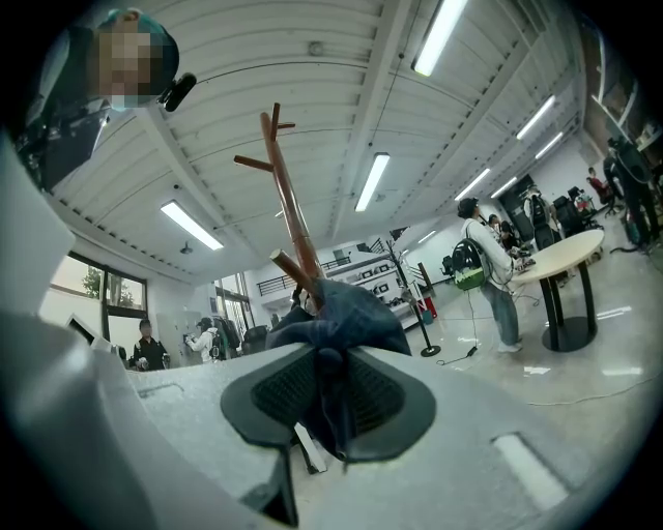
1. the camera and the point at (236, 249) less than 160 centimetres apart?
No.
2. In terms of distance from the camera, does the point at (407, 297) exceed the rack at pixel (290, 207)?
Yes.
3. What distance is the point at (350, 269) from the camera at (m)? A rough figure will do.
3.50 metres.
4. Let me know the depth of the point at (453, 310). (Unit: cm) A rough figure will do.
300 centimetres.
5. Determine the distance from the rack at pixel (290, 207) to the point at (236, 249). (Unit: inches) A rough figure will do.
135 inches.
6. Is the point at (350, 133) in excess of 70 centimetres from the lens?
Yes.
